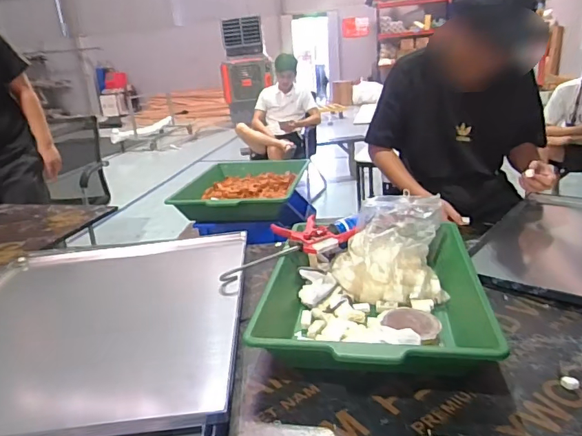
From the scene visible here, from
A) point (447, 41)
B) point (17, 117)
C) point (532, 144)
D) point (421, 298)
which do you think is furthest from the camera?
point (17, 117)

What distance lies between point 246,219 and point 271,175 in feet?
1.024

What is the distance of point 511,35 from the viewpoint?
3.872 feet

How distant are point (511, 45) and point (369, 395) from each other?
97.8 centimetres

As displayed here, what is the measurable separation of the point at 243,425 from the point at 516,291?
23.04 inches

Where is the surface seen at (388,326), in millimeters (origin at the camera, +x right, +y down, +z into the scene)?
(155, 172, 736)

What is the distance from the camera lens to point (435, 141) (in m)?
1.425

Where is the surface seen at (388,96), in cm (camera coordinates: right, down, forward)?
(29.9, -37.1, 141.9)

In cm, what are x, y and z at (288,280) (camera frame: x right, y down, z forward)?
(-0.4, 12.8, 94.0)

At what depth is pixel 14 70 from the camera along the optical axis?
197.0 cm

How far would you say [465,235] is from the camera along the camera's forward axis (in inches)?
46.73

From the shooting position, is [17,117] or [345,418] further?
[17,117]

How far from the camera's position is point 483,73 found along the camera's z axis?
1.269 m

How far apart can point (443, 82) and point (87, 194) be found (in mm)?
2072

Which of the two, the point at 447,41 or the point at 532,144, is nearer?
the point at 447,41

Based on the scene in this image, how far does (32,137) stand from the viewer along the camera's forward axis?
2048 mm

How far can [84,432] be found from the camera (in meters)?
0.661

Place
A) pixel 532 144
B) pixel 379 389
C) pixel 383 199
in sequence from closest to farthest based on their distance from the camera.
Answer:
pixel 379 389 < pixel 383 199 < pixel 532 144

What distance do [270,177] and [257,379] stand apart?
99.3 cm

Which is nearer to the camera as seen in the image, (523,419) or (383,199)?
(523,419)

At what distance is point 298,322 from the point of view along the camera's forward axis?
0.844 metres

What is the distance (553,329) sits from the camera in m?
0.781

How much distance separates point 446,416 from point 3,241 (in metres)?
1.246
